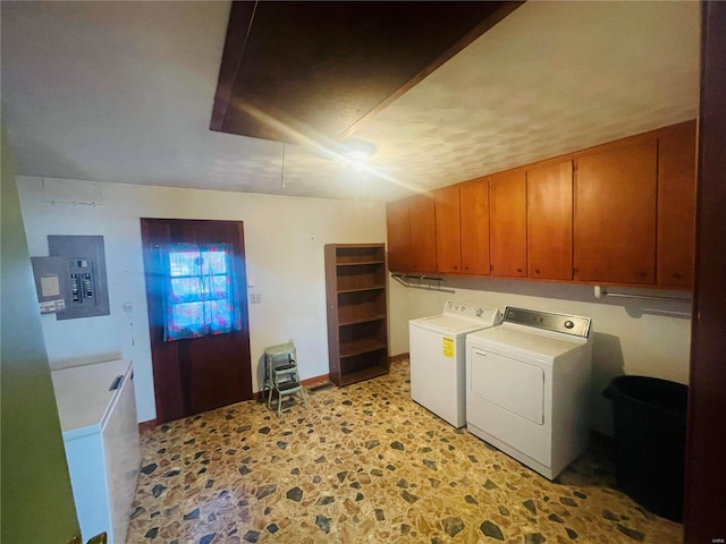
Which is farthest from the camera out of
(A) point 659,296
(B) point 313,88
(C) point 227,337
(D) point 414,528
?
(C) point 227,337

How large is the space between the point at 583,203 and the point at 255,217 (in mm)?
3104

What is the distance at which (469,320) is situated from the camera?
123 inches

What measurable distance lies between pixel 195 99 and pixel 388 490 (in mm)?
2598

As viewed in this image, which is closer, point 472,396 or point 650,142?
point 650,142

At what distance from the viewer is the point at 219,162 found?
2.17 metres

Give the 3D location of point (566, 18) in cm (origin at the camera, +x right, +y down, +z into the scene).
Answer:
(64, -80, 90)

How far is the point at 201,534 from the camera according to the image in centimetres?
174

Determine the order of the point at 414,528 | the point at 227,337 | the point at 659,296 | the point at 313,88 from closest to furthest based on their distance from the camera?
the point at 313,88 < the point at 414,528 < the point at 659,296 < the point at 227,337

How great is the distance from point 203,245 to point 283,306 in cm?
110

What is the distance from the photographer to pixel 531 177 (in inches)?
96.6

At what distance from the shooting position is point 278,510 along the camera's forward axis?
6.22 feet

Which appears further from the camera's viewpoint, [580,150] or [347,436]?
[347,436]

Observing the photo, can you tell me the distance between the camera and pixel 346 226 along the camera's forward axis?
3924 millimetres

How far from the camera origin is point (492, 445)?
96.4 inches

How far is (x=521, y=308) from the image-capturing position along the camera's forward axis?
2881 millimetres

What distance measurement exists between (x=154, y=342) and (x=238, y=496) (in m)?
1.70

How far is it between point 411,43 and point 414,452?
2689 mm

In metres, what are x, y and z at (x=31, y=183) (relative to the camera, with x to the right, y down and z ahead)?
(-2.72, -0.73, 2.36)

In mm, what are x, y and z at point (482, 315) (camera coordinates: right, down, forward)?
(1265, 462, 3039)

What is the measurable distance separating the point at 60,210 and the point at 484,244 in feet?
12.6

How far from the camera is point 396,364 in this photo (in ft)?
14.1
